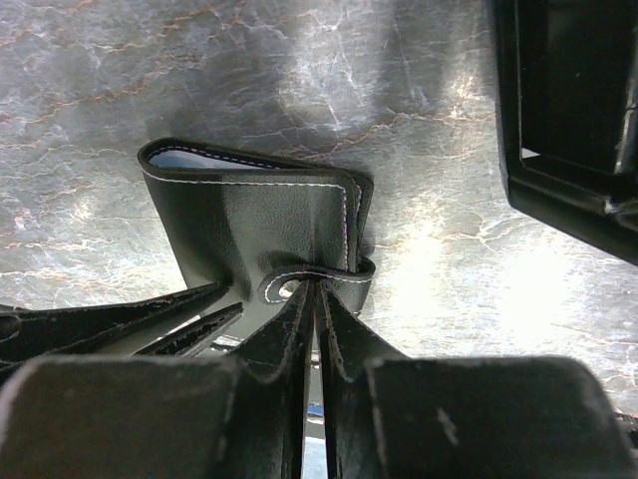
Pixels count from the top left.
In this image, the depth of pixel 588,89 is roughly 0.064m.
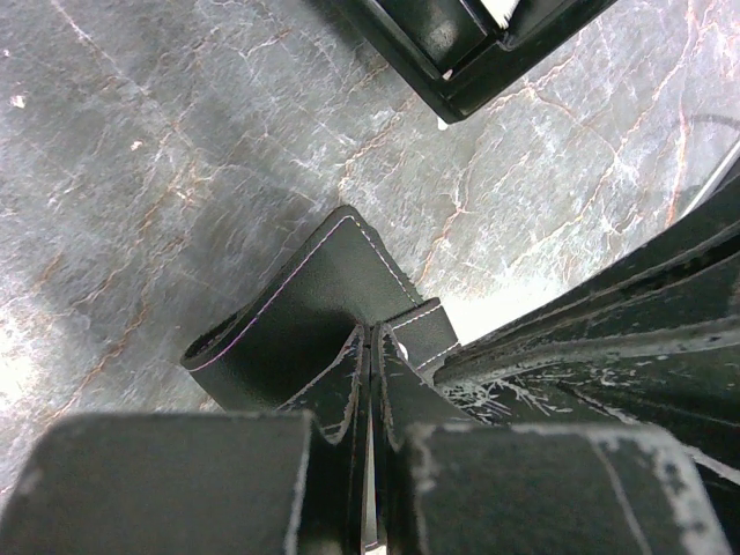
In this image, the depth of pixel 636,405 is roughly 0.092m.
